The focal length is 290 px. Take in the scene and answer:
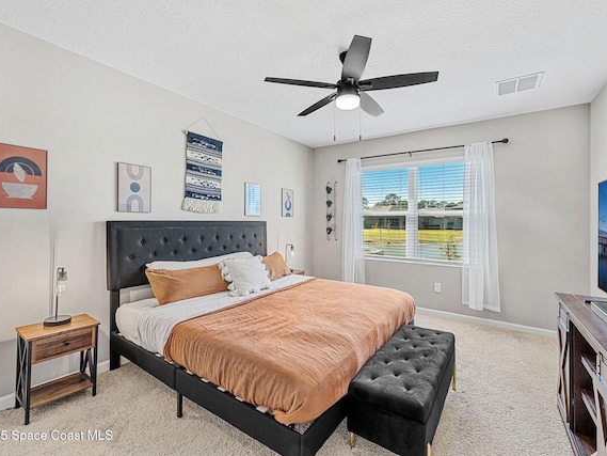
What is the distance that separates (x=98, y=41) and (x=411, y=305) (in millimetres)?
3524

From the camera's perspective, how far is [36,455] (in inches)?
67.6

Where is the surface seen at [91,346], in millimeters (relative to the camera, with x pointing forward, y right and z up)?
(2236, -1604, -896)

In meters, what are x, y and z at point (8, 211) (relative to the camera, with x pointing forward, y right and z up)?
(2.17, -2.15, 0.12)

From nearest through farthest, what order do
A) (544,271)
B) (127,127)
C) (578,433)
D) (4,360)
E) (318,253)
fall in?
(578,433) → (4,360) → (127,127) → (544,271) → (318,253)

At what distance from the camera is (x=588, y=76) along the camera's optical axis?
2628 millimetres

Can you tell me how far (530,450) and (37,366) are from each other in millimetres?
3483

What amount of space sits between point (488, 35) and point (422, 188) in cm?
246

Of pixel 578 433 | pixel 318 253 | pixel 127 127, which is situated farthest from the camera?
pixel 318 253

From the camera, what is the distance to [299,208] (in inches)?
202

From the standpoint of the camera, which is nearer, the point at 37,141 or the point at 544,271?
the point at 37,141

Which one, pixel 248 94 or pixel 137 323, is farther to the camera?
pixel 248 94

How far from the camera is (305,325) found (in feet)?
6.92

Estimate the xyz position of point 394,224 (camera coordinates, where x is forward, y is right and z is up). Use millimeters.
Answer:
(4665, 1469, 53)

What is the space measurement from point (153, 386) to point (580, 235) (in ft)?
15.3

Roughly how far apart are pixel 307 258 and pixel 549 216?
354 cm

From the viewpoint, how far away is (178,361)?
6.66 ft

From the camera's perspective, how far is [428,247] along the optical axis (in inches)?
171

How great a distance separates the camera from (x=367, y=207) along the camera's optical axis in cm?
490

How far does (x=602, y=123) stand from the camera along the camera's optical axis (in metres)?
2.86

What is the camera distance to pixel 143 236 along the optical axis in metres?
2.87

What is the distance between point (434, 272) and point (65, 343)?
13.8ft
